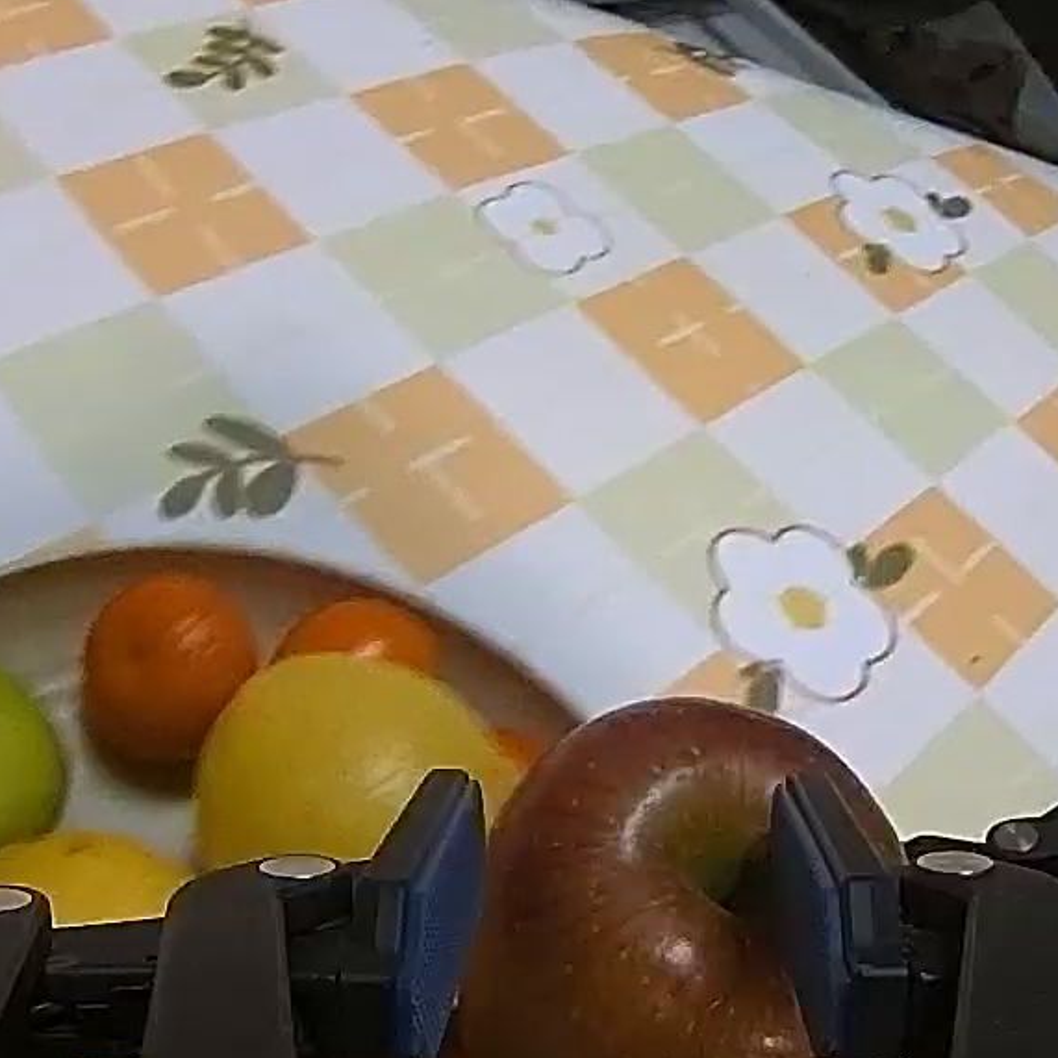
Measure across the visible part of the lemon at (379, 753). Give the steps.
True size ~ 5.2 cm
Endpoints: (197, 767), (496, 745)
Size in pixels = sqrt((496 - 197)**2 + (767 - 745)**2) = 300 px
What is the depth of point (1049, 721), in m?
0.38
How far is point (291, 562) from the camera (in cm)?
29.1
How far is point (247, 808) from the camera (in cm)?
21.8
